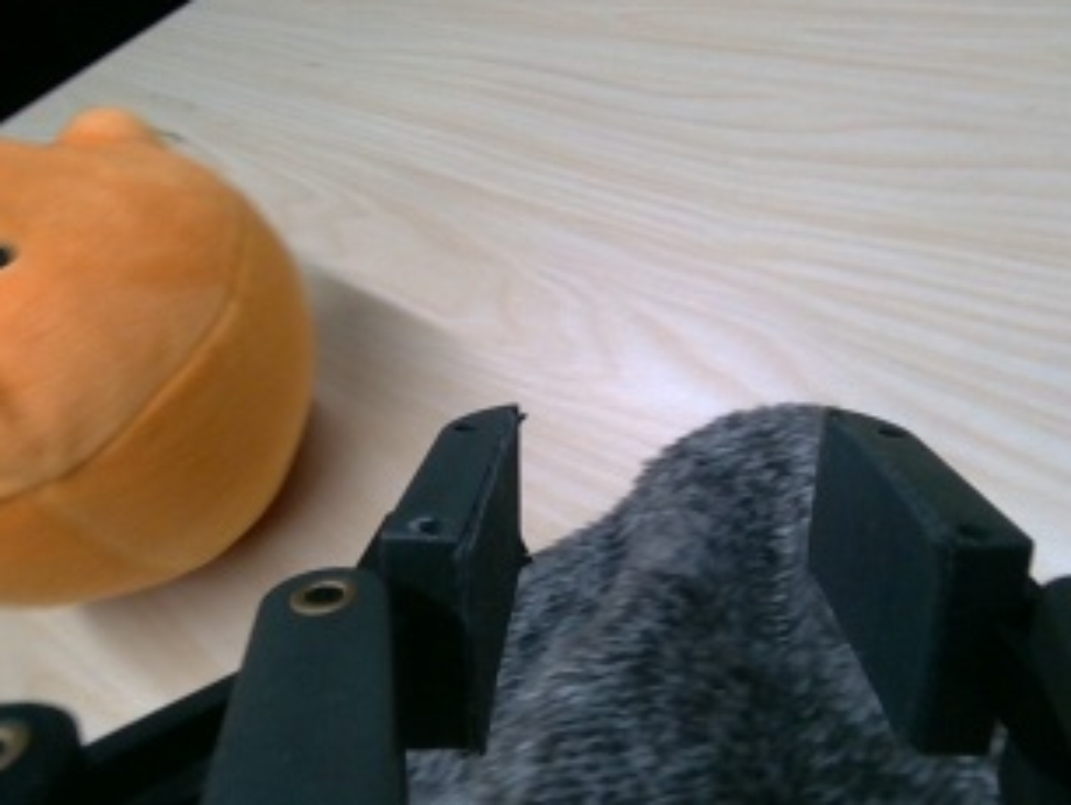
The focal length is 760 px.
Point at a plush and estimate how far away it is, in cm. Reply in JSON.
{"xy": [43, 390], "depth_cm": 15.6}
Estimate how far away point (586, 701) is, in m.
0.11
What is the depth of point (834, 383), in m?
0.20
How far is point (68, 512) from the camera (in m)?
0.16
